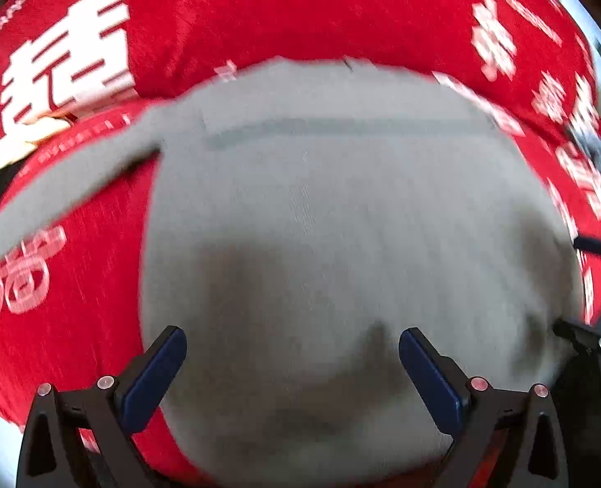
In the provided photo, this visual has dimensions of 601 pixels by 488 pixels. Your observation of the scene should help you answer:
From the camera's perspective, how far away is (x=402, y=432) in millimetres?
98

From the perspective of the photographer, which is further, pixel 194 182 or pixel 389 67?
pixel 389 67

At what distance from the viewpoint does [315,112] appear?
0.693 feet

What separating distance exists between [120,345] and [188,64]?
425mm

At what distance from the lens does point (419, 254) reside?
0.145 metres

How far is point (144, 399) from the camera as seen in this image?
63 millimetres

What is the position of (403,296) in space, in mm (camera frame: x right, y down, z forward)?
(58, 29, 133)

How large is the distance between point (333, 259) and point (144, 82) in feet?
1.483

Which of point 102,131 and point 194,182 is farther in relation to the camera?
point 102,131

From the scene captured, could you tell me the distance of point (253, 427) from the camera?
4.02 inches

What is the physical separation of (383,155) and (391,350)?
144 mm

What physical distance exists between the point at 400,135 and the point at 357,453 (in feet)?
0.782

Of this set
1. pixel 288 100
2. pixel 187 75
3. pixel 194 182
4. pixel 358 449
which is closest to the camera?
pixel 358 449

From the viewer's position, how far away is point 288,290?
0.135 m

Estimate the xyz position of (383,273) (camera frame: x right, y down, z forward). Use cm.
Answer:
(4.7, 1.7, 13.9)

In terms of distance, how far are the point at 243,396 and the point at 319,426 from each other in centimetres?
4.1

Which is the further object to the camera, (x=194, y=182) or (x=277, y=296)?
(x=194, y=182)

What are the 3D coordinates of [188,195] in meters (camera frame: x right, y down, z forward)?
(-0.079, -0.035, 0.167)

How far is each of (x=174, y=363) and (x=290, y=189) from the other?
0.126 metres

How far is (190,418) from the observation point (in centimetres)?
10.2

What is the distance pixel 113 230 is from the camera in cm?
18.4

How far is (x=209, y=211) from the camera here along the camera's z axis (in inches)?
6.30

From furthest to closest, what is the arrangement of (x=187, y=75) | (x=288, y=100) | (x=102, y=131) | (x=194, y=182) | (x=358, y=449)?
(x=187, y=75)
(x=102, y=131)
(x=288, y=100)
(x=194, y=182)
(x=358, y=449)
